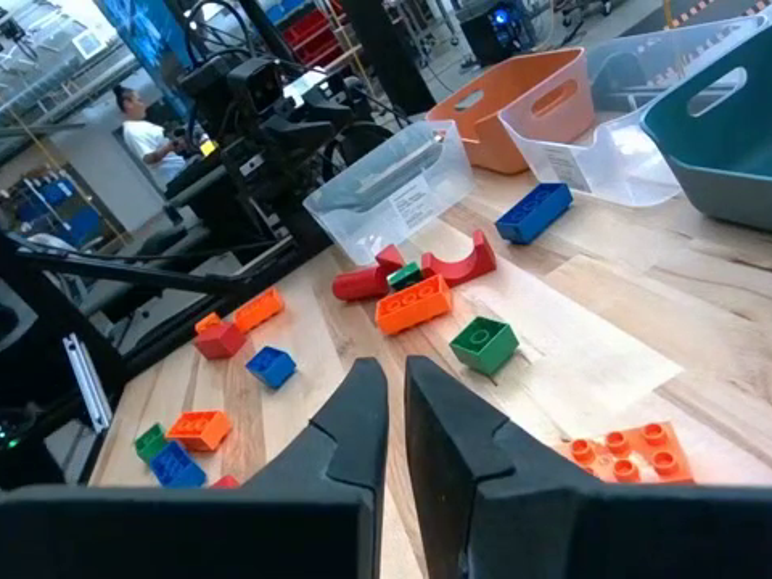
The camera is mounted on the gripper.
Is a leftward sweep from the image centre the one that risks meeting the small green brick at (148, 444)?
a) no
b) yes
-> b) yes
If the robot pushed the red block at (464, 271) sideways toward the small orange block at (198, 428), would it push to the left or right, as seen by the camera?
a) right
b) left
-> b) left
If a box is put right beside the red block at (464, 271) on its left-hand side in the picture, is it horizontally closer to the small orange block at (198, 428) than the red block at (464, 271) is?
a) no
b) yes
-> b) yes
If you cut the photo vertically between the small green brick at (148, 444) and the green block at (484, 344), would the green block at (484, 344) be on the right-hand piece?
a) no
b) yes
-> b) yes
